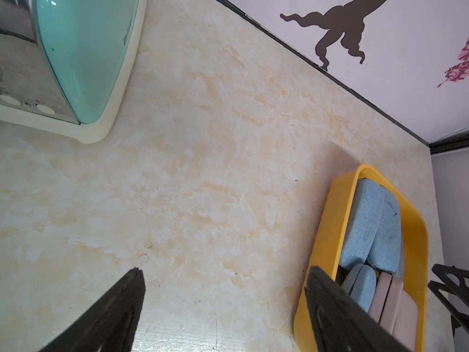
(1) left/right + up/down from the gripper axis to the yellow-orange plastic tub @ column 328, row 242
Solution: right by 182 mm, down by 164 mm
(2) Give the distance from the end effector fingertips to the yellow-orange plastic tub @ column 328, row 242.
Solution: roughly 306 mm
